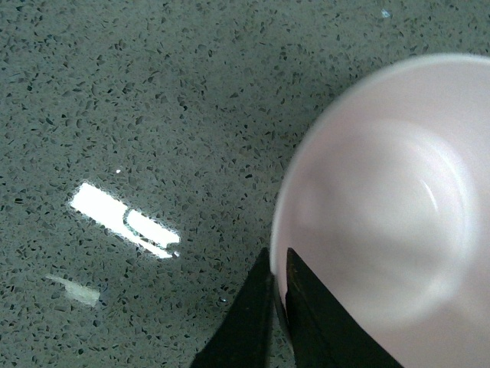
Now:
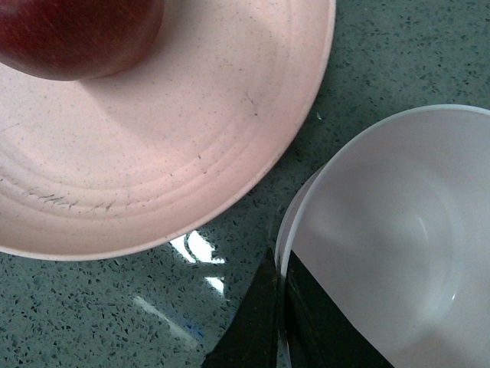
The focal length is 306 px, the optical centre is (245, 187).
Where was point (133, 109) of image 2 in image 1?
out of view
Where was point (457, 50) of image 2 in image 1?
out of view
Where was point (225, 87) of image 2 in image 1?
out of view
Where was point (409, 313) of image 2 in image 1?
[76, 84]
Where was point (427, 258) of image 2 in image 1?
[85, 19]
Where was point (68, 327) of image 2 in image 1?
out of view
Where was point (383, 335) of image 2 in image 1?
[44, 112]
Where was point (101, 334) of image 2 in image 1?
out of view
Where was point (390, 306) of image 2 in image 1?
[51, 81]
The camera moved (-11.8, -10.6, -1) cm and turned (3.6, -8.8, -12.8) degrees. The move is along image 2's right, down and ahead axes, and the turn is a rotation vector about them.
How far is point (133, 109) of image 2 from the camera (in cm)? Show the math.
Match in image 1: out of view, so can't triangulate
Depth ≈ 15.4 cm
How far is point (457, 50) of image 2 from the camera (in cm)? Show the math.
Match in image 1: out of view, so can't triangulate
Depth ≈ 15.8 cm
